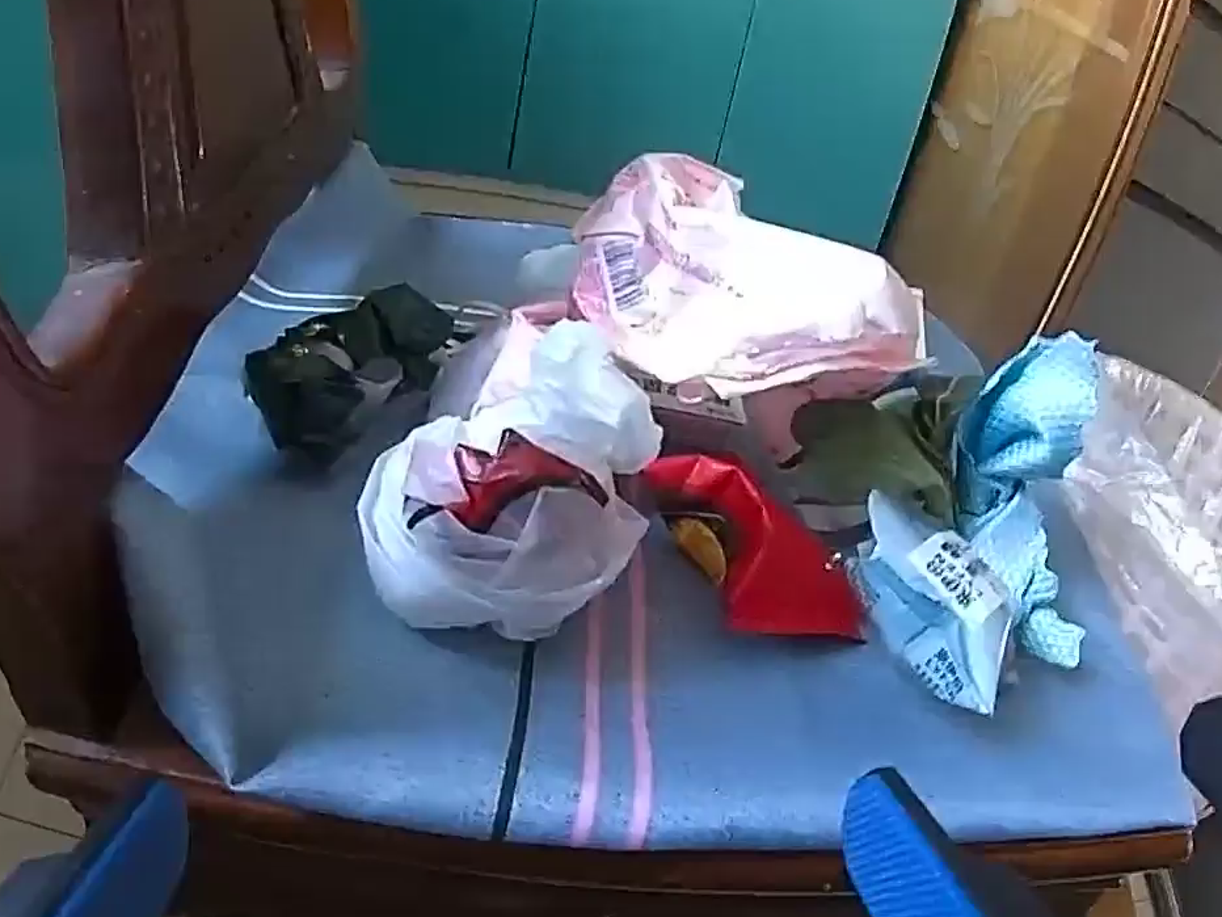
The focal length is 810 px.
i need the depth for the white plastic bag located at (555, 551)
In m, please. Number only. 0.217
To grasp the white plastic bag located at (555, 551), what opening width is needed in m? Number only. 0.069
